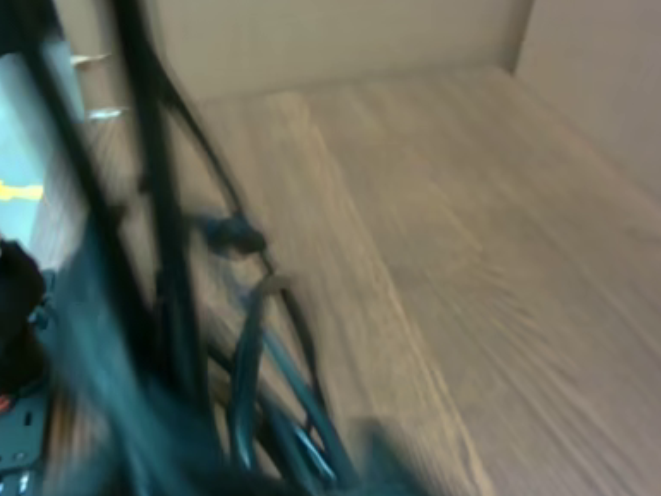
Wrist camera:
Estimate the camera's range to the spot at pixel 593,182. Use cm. 80.3 centimetres
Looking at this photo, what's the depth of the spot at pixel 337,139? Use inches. 34.5 inches
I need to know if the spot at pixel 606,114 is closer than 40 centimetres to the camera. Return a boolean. False
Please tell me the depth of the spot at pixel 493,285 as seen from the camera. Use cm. 64.7 centimetres
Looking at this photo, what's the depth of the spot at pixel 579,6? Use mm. 862 millimetres
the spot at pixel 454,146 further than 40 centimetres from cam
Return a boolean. True
